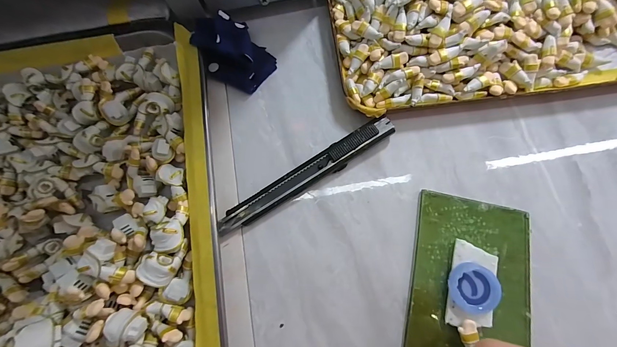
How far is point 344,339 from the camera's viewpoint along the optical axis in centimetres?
16.6

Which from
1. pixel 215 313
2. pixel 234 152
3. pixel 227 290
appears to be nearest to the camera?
pixel 215 313

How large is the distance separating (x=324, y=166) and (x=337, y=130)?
0.100 feet

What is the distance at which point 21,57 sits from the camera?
0.198 meters

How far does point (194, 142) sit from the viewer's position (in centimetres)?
17.5

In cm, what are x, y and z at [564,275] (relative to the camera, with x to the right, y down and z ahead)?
(15.3, 6.1, 16.3)

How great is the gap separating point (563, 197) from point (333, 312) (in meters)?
0.162

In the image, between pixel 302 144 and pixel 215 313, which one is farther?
pixel 302 144

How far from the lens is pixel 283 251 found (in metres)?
0.178

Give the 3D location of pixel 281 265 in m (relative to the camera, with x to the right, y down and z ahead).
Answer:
(-0.018, 0.060, 0.177)

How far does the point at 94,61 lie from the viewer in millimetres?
199

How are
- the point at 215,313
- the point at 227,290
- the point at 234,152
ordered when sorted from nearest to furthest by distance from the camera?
the point at 215,313 → the point at 227,290 → the point at 234,152

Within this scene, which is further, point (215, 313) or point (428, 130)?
point (428, 130)

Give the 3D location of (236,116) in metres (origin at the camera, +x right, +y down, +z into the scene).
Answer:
(-0.053, -0.042, 0.201)

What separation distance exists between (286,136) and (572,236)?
19.0 centimetres

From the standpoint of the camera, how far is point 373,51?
18.4 cm

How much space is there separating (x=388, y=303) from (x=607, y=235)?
0.139 meters

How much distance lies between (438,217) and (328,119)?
9.7 centimetres

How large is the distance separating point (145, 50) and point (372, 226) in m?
0.202

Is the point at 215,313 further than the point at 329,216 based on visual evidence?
No

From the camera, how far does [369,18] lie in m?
0.185

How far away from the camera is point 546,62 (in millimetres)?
172

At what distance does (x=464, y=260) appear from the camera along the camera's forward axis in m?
0.162
